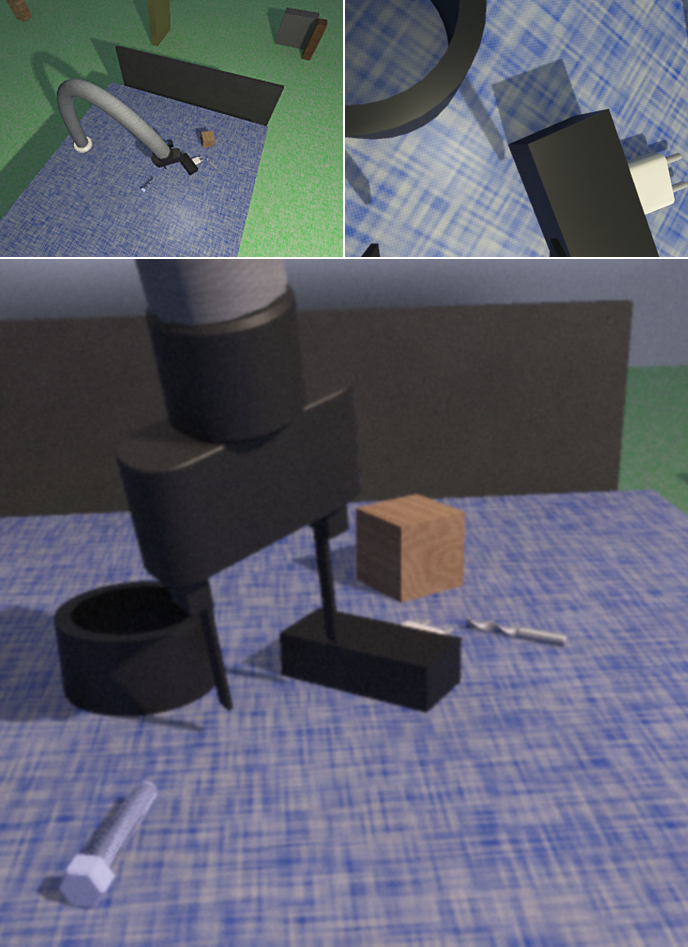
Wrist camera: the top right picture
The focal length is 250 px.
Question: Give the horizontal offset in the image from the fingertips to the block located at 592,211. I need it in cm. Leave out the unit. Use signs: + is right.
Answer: 6

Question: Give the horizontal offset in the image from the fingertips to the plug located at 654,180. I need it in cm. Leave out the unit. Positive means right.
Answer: 11

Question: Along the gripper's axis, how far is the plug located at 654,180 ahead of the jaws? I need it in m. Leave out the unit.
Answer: 0.04

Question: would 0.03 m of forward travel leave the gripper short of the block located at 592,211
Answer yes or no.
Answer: no

